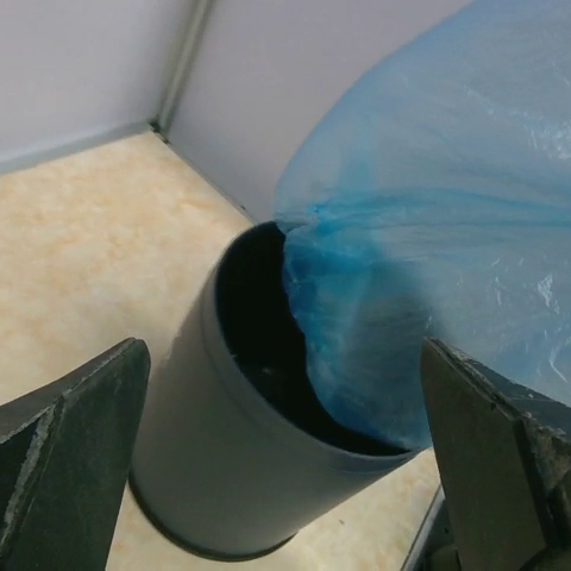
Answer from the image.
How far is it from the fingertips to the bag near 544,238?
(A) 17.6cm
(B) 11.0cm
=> A
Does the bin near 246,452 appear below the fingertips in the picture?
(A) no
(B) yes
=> B
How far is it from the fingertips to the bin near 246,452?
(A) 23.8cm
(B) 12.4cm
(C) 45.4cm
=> A
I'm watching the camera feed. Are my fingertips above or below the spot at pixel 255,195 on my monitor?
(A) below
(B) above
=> A
